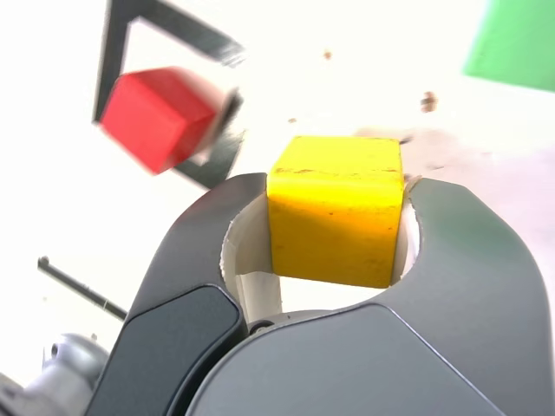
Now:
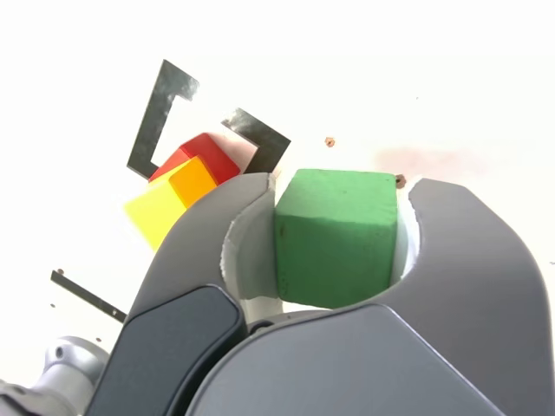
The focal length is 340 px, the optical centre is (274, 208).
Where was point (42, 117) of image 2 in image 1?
out of view
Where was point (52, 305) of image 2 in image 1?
[43, 298]
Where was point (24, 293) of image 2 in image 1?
[16, 286]
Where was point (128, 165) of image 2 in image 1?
[94, 120]
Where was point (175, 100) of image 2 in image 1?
[133, 26]
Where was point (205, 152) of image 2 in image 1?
[169, 83]
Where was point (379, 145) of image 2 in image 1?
[395, 48]
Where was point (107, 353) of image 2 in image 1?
[106, 353]
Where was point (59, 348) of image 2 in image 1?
[54, 347]
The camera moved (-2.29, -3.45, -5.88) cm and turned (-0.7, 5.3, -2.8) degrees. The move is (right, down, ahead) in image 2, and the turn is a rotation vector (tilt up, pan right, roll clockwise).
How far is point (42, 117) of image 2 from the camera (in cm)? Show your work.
Match in image 1: out of view, so can't triangulate
Depth by eye ~ 28.2 cm
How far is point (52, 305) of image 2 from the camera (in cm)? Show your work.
Match in image 1: (43, 298)
Lens distortion: small
With the camera's turn undone = (43, 298) rotated by (0.7, -5.3, 2.8) degrees = (-10, 287)
Disparity in x = -10 - 52 = -62 px
Pixels from centre = -10 - 274 = -284 px
Depth = (focal length * move right - pixels from centre * move ahead) / disparity = (340 * (-2.29) - (-284) * (-5.88)) / (-62) = (-778.6 - 1669.92) / (-62) = -2448.52 / (-62) = 39.5 cm
